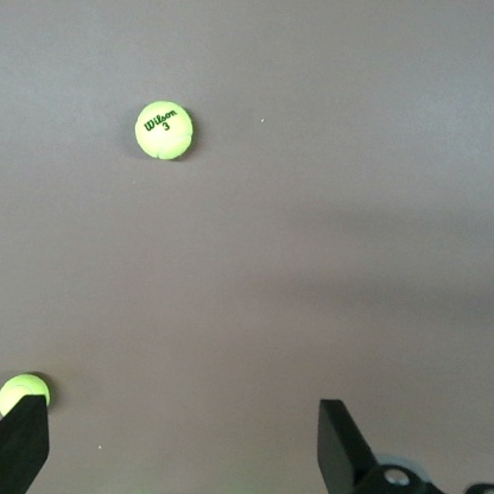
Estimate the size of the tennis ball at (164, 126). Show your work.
True span ≈ 6.5 cm
Opposite edges: (157, 157), (170, 102)
Span in the image = sqrt((170 - 157)^2 + (157 - 102)^2) = 57 px
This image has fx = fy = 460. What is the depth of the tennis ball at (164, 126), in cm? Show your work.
Depth = focal length * true span / span in the image = 460 * 6.5 / 57 = 52.5 cm
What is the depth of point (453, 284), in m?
0.625
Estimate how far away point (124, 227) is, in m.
0.624
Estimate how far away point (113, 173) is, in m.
0.610
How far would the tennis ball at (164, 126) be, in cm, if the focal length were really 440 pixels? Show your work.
Depth = focal length * true span / span in the image = 440 * 6.5 / 57 = 50.2 cm
